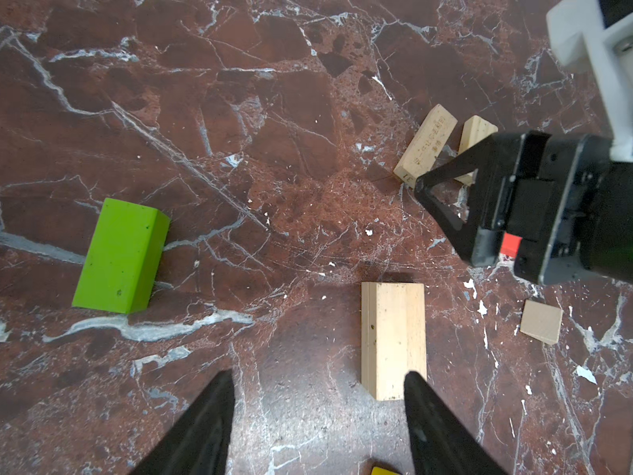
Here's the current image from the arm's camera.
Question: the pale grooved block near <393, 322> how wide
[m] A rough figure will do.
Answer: 0.05

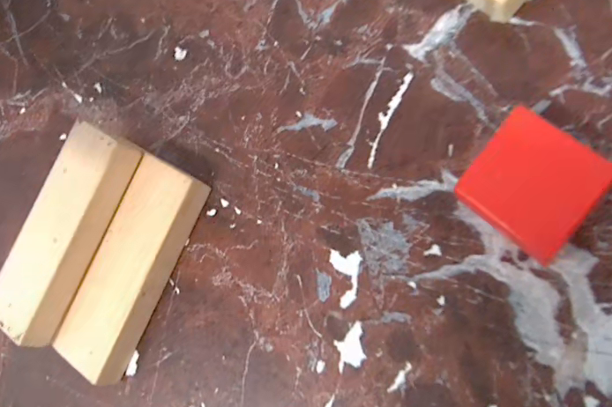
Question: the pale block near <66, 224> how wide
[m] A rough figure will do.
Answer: 0.03

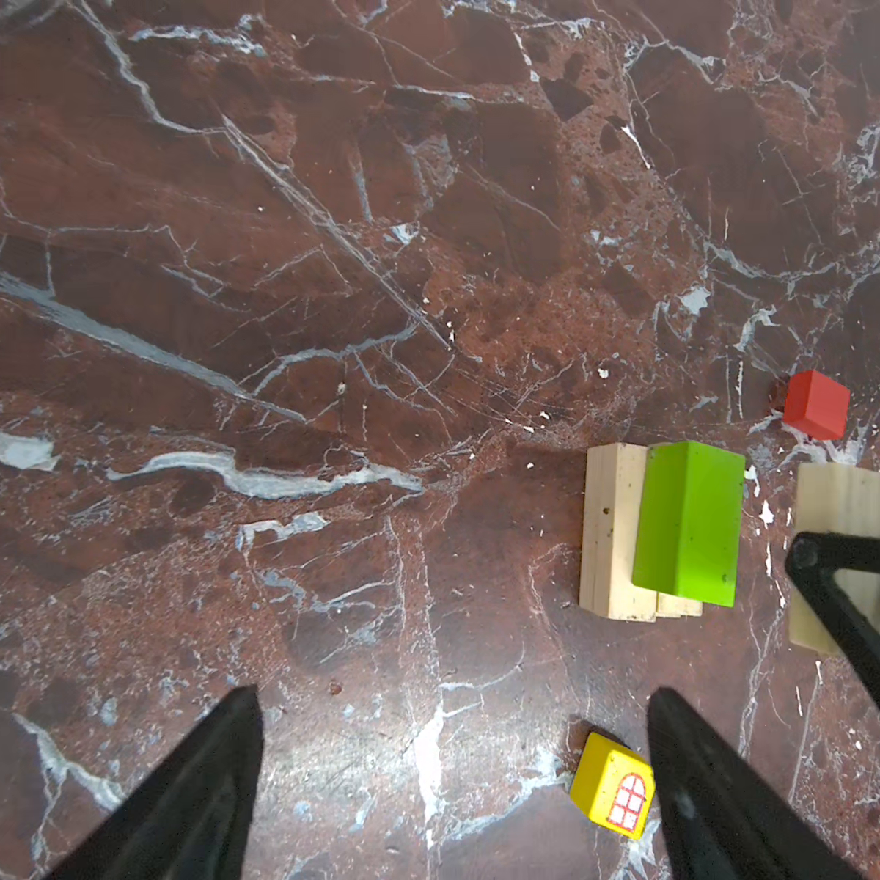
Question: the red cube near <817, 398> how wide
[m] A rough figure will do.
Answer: 0.04

